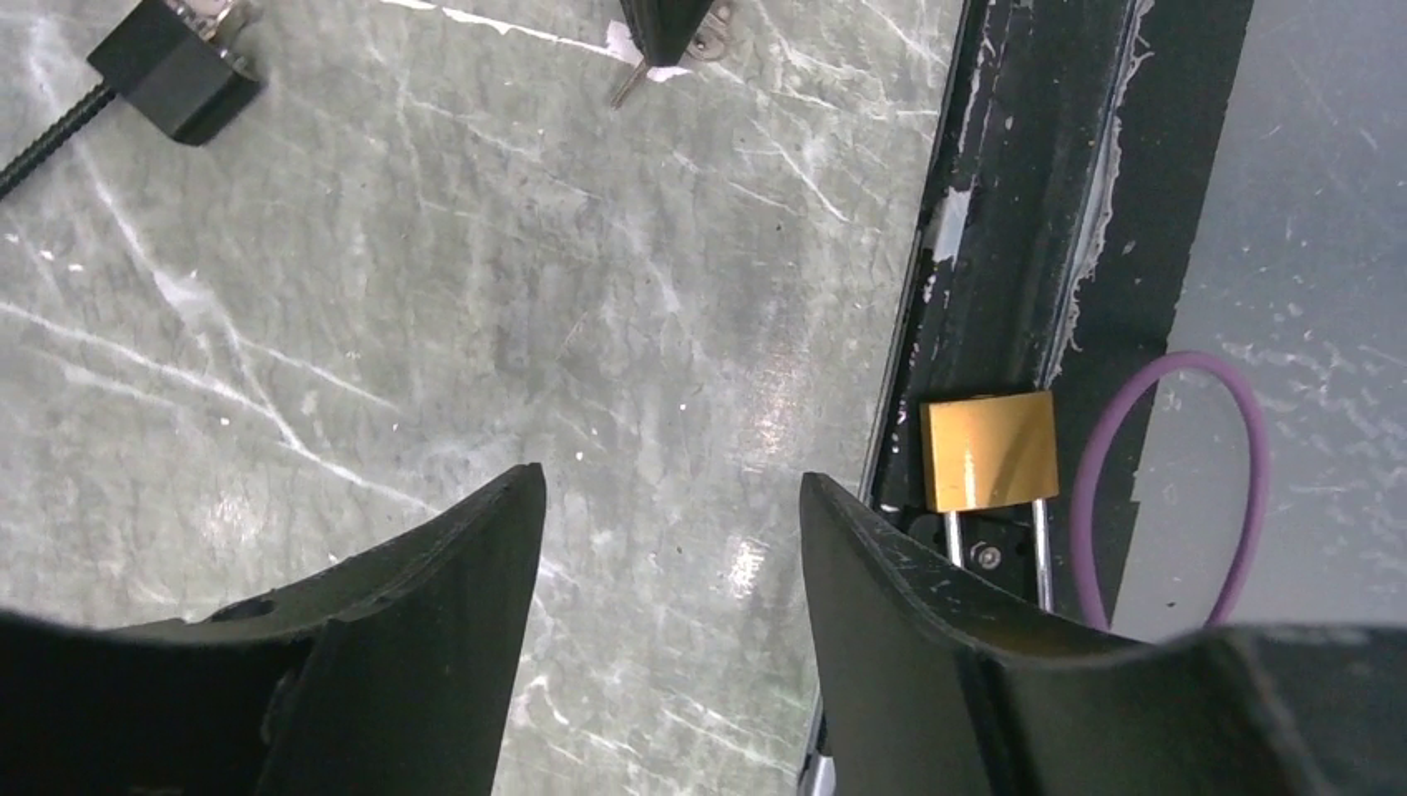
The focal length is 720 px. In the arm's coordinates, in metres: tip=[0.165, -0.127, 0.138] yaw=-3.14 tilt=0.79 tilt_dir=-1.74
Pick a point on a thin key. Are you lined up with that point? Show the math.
Thin key: pixel (642, 67)
Where the gripper would land if lowered straight down: (630, 410)
Offset right in the image ≈ 0.004 m
Offset up in the image ≈ 0.128 m
Image right, in the arm's axes = (cos(yaw), sin(yaw)) = (cos(-3.14), sin(-3.14)) = (-1.000, -0.002)
Image up, in the arm's axes = (-sin(yaw), cos(yaw)) = (0.002, -1.000)
Move = offset right * image right + offset up * image up = 0.004 * (-1.000, -0.002) + 0.128 * (0.002, -1.000) = (-0.004, -0.128) m
Target = tip + move = (0.165, -0.127) + (-0.004, -0.128) = (0.161, -0.255) m
Length of the move = sqrt((-0.004)^2 + (-0.128)^2) = 0.128 m
Lined up (within 0.02 m)? 0.128 >= 0.02, so no
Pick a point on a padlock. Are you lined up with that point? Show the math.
Padlock: pixel (989, 435)
Where the gripper would land if lowered straight down: (630, 410)
Offset right in the image ≈ 0.144 m
Offset up in the image ≈ -0.009 m
Image right, in the arm's axes = (cos(yaw), sin(yaw)) = (cos(-3.14), sin(-3.14)) = (-1.000, -0.002)
Image up, in the arm's axes = (-sin(yaw), cos(yaw)) = (0.002, -1.000)
Move = offset right * image right + offset up * image up = 0.144 * (-1.000, -0.002) + (-0.009) * (0.002, -1.000) = (-0.144, 0.009) m
Target = tip + move = (0.165, -0.127) + (-0.144, 0.009) = (0.021, -0.118) m
Length of the move = sqrt((-0.144)^2 + 0.009^2) = 0.144 m
Lined up (within 0.02 m)? 0.144 >= 0.02, so no
